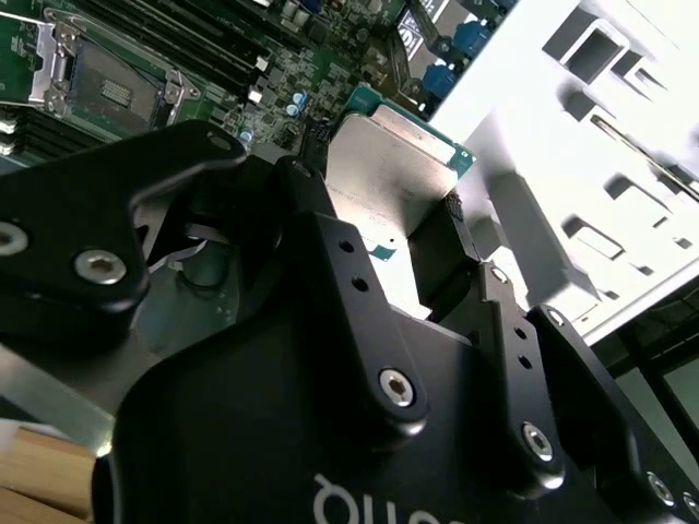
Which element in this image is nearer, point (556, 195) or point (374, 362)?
point (374, 362)

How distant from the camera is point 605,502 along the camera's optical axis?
0.088 metres

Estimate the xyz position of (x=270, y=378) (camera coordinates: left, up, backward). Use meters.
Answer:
(0.012, -0.018, -0.067)

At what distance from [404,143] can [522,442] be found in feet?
0.318

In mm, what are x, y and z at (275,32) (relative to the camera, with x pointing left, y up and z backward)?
(46, 147, -276)

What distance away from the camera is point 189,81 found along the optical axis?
30.0 centimetres

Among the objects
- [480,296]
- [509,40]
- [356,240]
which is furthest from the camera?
[509,40]

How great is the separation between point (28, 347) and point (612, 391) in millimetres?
120

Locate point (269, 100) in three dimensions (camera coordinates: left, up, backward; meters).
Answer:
(0.055, 0.114, -0.308)

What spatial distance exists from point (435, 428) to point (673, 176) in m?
0.361

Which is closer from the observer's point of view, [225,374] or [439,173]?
[225,374]

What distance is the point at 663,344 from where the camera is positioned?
4.987 ft

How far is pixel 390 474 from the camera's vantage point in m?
0.064

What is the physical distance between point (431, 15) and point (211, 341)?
0.275 metres

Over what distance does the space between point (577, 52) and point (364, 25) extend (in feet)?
0.462

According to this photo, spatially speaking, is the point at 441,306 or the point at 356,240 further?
the point at 441,306

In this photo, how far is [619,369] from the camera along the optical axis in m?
1.734

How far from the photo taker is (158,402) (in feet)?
0.186

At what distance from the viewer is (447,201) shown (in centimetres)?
15.3

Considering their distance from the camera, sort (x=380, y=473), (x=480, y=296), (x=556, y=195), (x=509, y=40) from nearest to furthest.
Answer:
(x=380, y=473), (x=480, y=296), (x=509, y=40), (x=556, y=195)

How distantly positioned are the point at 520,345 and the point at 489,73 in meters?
0.099

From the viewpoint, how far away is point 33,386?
0.200 ft

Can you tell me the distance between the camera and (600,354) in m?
1.733
